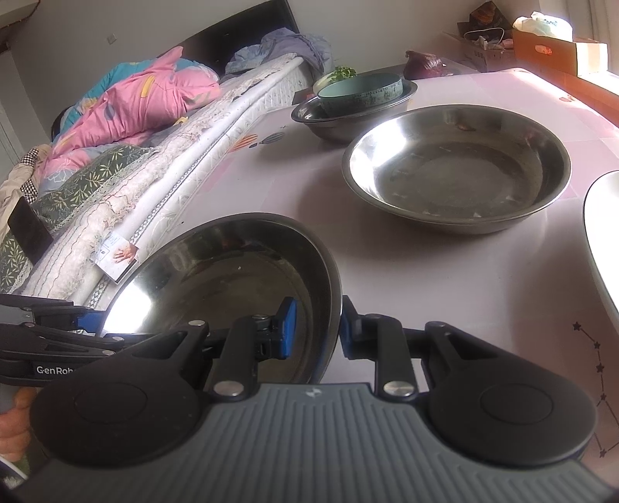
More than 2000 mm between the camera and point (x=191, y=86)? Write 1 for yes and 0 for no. 0
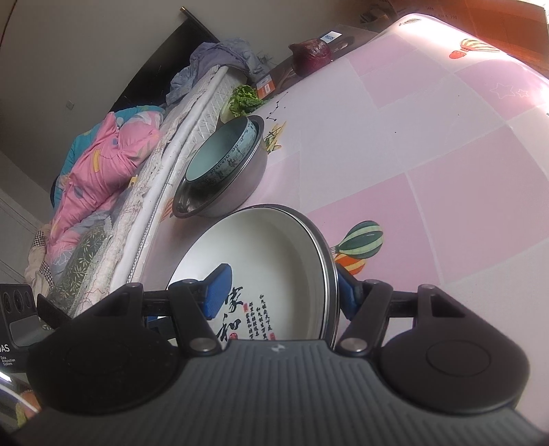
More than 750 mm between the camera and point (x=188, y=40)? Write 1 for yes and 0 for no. 1
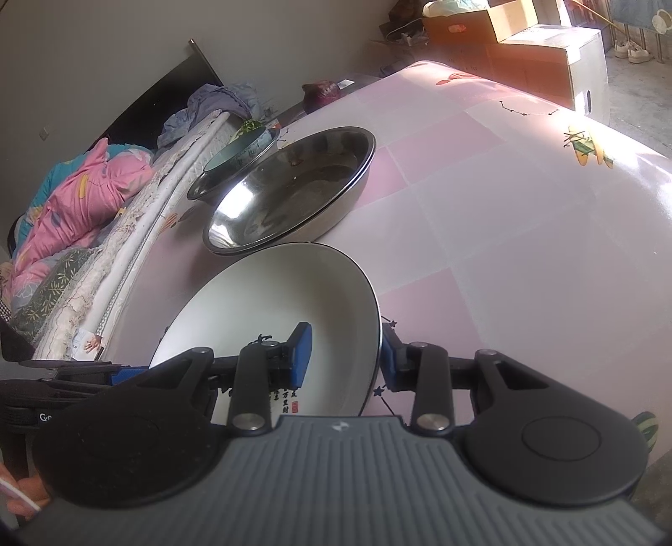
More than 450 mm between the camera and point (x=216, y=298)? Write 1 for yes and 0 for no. 0
